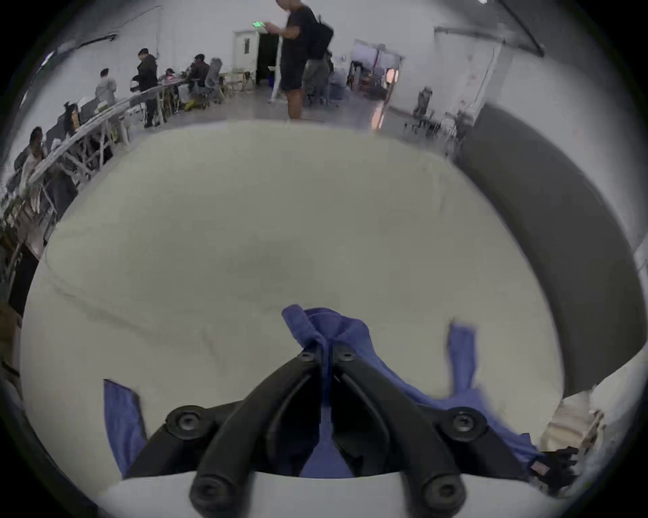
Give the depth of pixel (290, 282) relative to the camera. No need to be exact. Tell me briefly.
Somewhere near 31 cm.
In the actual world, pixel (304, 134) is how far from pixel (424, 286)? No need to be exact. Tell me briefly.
Close to 73 cm.
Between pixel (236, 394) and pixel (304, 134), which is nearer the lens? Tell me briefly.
Looks like pixel (236, 394).
